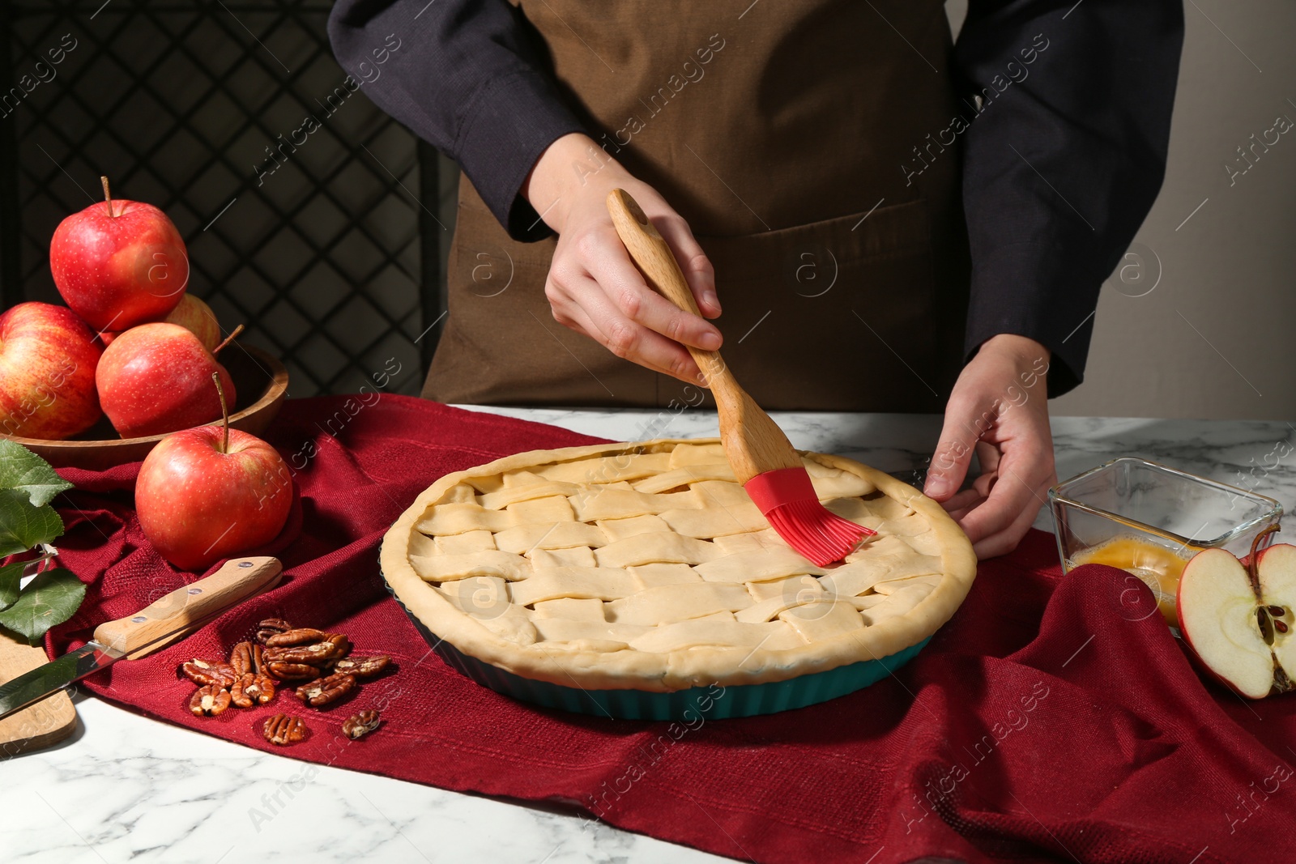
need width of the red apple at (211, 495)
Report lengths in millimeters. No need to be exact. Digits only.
80
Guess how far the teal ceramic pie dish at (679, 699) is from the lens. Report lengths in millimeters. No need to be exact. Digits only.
618
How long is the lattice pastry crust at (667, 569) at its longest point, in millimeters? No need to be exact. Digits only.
279
